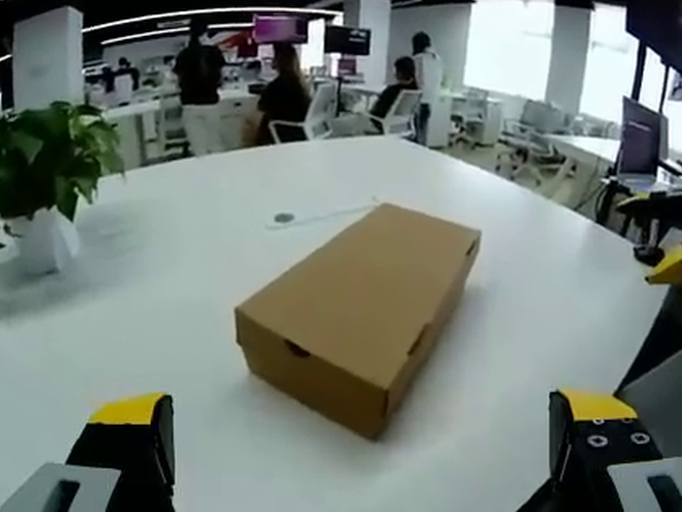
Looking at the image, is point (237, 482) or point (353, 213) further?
point (353, 213)

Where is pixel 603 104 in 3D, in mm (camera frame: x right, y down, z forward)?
(3577, -2070, 3309)

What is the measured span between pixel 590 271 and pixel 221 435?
639 millimetres

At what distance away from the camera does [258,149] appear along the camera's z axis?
3.600 ft

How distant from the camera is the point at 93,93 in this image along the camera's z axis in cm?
389.5

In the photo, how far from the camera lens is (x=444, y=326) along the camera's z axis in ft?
1.327

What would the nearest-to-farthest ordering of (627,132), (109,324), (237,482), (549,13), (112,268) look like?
(237,482) < (109,324) < (112,268) < (627,132) < (549,13)

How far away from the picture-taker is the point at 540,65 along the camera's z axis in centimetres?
388.7

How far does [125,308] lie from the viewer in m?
0.410

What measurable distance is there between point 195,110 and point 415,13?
17.594 feet

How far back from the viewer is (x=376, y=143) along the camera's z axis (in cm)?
119.4

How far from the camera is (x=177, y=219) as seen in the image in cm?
64.5

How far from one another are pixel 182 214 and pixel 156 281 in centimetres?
23.8

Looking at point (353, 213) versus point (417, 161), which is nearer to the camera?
point (353, 213)

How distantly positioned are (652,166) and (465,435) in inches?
44.48

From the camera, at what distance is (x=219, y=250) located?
0.548m

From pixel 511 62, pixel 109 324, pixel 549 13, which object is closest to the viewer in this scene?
pixel 109 324

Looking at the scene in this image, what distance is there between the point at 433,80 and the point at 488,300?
3.586 meters

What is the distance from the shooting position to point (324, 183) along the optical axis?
821 mm

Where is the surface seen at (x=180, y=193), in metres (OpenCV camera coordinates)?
(-0.395, -0.149, 0.764)

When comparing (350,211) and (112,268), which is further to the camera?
(350,211)

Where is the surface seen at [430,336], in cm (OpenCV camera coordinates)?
(8.5, 7.8, 31.5)

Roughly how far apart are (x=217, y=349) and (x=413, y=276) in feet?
0.775
